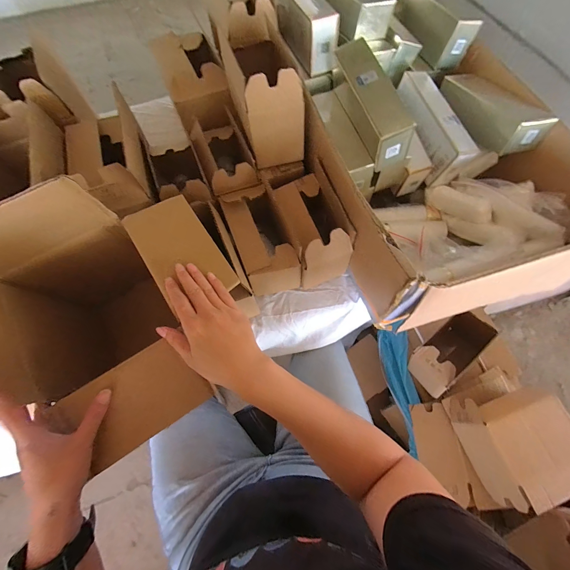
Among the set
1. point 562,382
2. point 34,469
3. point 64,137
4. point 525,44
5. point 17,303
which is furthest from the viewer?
point 562,382

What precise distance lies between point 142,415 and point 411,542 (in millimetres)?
292

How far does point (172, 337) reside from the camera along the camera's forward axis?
324 mm

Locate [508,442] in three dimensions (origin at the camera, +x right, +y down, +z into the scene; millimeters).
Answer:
(437, 308, 526)

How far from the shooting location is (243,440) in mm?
556

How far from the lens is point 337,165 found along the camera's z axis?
1.371 ft

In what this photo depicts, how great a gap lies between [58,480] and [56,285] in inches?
12.51

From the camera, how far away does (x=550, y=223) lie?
424 millimetres

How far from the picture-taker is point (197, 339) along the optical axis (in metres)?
0.304

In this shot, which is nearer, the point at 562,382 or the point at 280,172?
the point at 280,172

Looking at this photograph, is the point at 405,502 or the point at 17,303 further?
the point at 17,303

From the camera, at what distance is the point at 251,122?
43.7 centimetres

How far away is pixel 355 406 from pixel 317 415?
0.296 m

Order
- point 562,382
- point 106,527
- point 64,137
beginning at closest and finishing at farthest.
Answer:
point 64,137, point 106,527, point 562,382

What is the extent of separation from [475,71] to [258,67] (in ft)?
1.376

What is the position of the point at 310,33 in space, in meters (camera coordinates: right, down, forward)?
(0.042, -0.418, 0.447)

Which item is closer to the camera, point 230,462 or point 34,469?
point 34,469

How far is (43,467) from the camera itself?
0.270 metres

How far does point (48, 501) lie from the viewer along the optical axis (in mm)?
260

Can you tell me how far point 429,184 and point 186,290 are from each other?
474 mm

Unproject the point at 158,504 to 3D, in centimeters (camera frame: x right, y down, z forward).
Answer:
(-23.5, 40.7, 49.9)

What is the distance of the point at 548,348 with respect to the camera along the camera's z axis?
3.632ft

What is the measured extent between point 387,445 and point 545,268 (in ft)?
1.251
